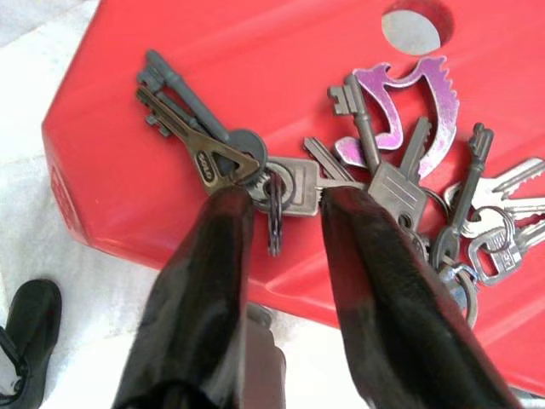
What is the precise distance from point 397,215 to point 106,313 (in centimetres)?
52.4

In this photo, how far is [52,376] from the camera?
0.51 m

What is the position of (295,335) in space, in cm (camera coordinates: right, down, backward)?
(3.6, 20.7, -53.5)

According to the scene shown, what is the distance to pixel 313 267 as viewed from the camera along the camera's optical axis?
0.13 meters

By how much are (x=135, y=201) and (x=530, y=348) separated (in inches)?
6.35

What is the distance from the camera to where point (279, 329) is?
53.6 centimetres

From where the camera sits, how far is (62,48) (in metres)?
0.59

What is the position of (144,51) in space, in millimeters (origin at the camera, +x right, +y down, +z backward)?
(-51, -61, -138)

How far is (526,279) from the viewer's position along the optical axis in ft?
0.44

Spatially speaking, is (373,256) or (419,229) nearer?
(373,256)

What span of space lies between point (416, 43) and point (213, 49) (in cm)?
8.7

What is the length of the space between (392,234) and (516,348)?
107mm

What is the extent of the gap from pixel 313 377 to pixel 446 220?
0.47 metres

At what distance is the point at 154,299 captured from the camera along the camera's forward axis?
7.0 centimetres

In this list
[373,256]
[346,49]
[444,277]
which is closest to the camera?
[373,256]

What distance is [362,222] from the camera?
0.237 ft

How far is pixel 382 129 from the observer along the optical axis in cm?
13.7

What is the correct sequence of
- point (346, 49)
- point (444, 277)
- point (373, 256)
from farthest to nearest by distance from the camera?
point (346, 49) > point (444, 277) > point (373, 256)

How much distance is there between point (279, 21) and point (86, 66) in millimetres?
80

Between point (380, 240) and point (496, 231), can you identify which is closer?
point (380, 240)

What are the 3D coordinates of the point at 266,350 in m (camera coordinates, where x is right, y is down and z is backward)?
(-0.004, 0.103, -0.239)

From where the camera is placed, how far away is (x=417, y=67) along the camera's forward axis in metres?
0.14

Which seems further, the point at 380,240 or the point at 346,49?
the point at 346,49
